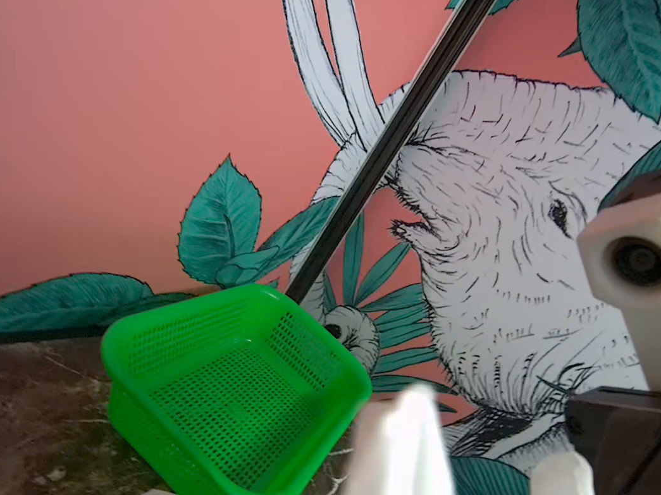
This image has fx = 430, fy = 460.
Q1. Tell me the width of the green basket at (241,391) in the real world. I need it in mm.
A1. Probably around 268 mm.

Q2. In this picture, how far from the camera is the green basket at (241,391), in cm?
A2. Depth: 65.3 cm.

